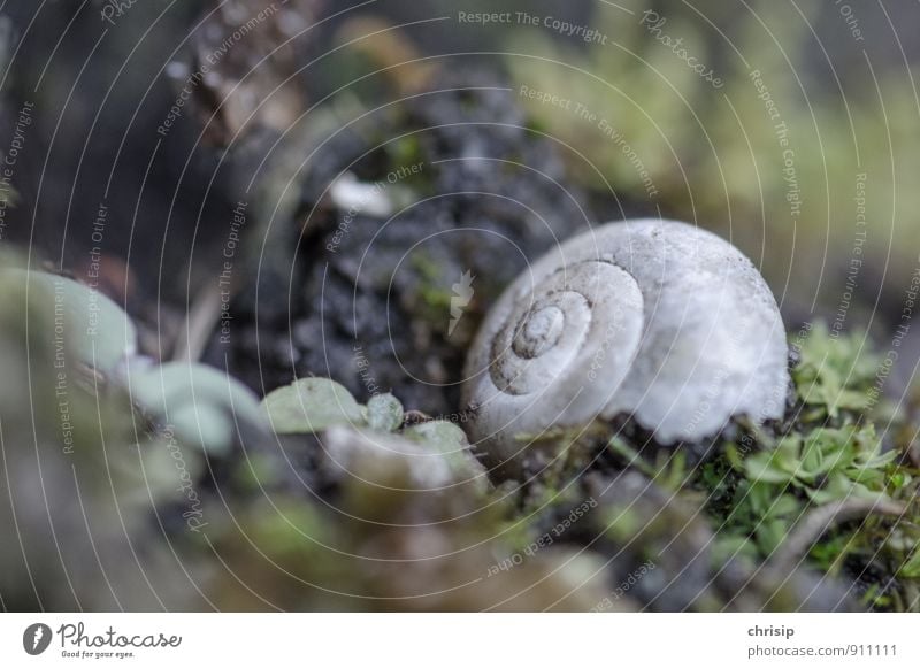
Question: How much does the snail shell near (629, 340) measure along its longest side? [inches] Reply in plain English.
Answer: I make the snail shell near (629, 340) about 0.8 inches.

